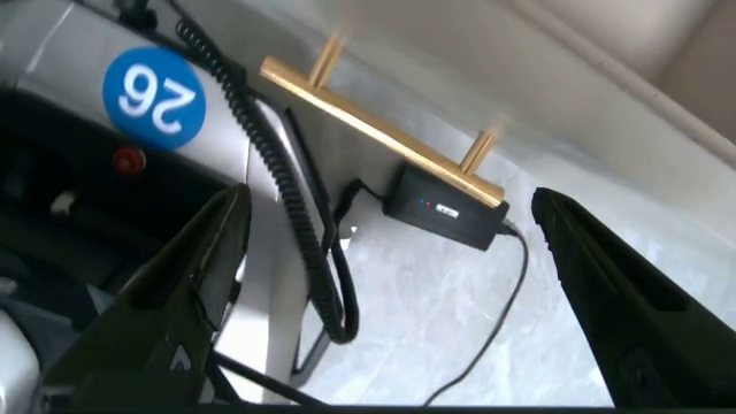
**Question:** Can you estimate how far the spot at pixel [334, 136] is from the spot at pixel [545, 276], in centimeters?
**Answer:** 45.8 cm

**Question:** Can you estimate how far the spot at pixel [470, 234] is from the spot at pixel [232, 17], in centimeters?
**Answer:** 51.6 cm

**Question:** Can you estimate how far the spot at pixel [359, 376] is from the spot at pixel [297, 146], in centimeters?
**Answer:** 51.3 cm

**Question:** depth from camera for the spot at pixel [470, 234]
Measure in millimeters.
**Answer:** 638 mm

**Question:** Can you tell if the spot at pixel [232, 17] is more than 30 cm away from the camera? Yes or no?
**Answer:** yes

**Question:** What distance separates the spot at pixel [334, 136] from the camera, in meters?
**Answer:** 0.595 m

